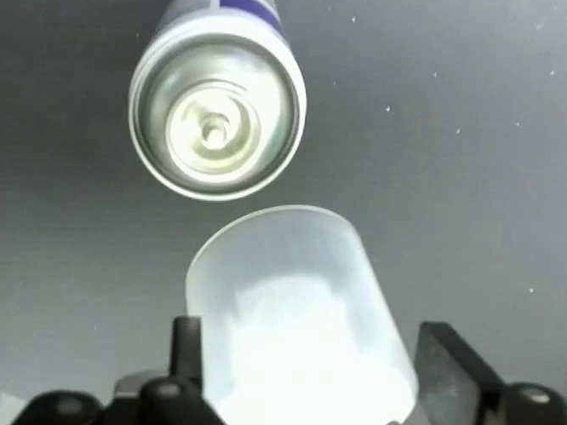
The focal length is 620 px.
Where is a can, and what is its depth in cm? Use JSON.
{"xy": [217, 89], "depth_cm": 19.4}
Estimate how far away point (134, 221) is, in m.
0.421
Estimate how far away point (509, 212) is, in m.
0.407
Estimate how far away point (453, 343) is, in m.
0.148
